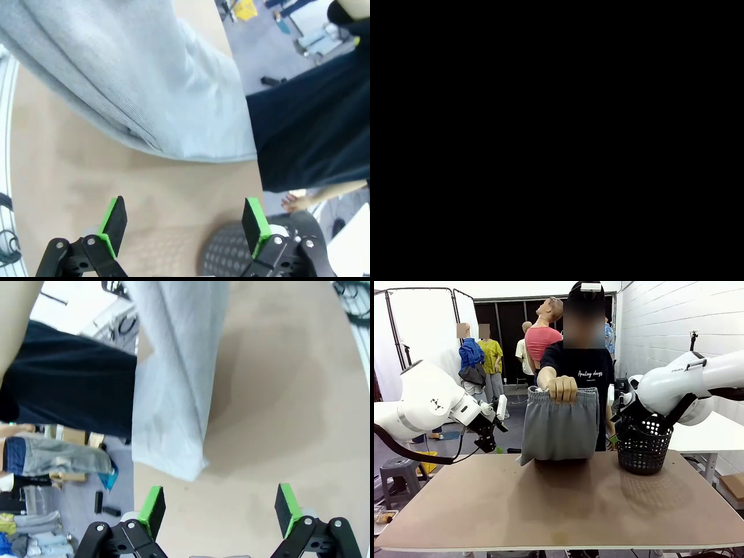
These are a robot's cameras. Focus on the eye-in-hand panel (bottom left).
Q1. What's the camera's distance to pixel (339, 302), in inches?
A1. Roughly 11in from the viewpoint.

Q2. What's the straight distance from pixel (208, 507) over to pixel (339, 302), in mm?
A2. Close to 525mm.

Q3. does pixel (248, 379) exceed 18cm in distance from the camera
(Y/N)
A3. Y

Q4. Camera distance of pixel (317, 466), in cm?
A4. Approximately 31cm.

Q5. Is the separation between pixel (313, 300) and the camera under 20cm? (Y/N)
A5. N

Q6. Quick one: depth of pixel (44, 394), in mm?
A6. The camera is 416mm from pixel (44, 394).

